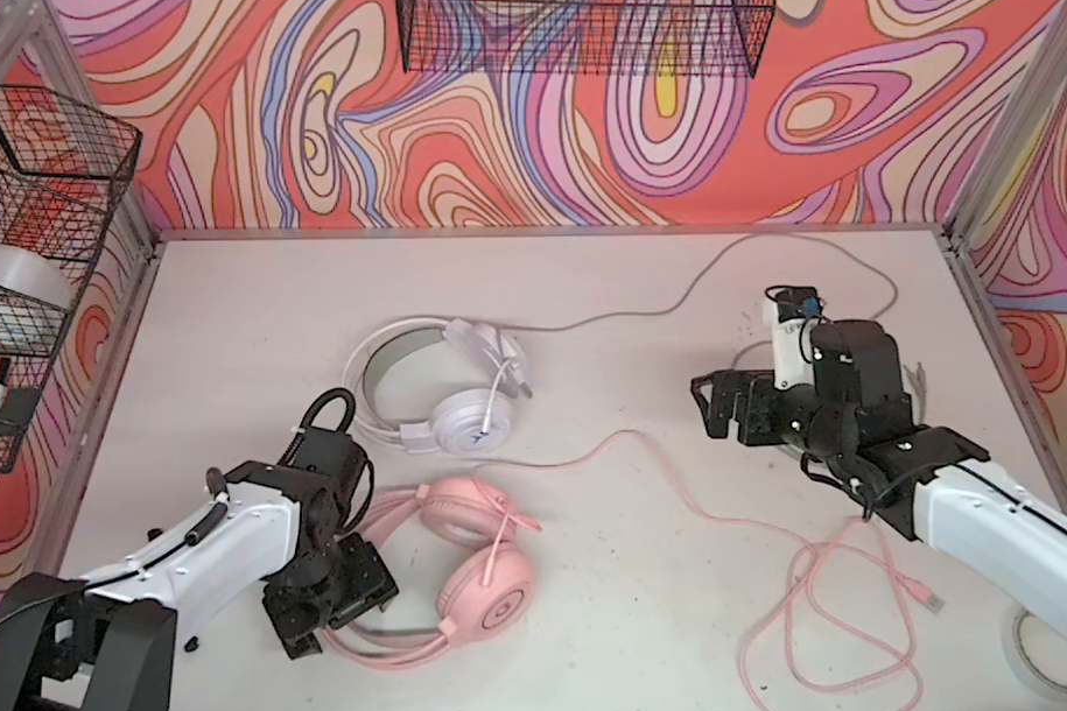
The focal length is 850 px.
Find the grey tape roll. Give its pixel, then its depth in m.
(22, 300), 0.715 m
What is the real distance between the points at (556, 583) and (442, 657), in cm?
14.6
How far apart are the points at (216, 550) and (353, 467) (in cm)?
23.3
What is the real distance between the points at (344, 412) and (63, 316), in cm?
26.5
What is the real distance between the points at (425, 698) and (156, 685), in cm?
42.9
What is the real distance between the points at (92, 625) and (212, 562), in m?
0.08
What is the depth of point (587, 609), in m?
0.89
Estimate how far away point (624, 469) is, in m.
0.99
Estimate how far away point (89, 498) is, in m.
0.96
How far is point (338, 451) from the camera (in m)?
0.75
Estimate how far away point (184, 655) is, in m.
0.85
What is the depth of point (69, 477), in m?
1.03
